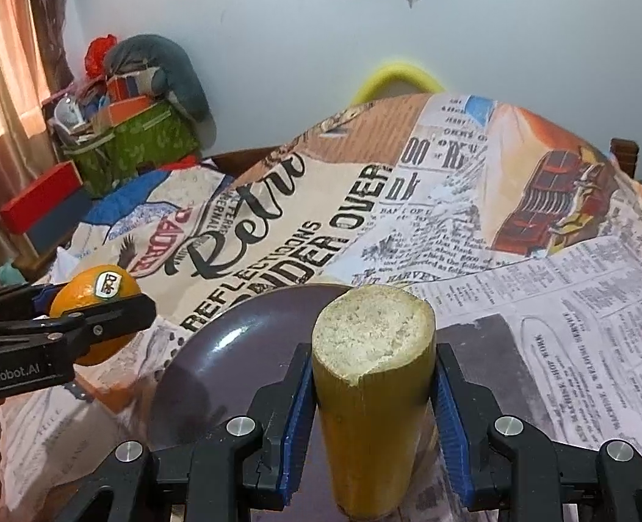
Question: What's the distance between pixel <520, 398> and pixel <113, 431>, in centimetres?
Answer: 28.3

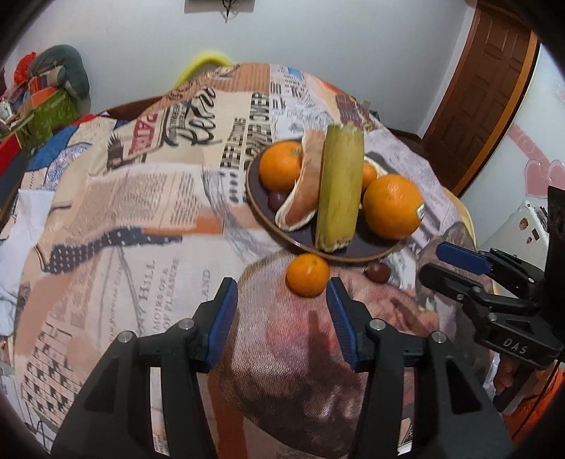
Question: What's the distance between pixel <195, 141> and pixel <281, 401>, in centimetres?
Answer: 32.7

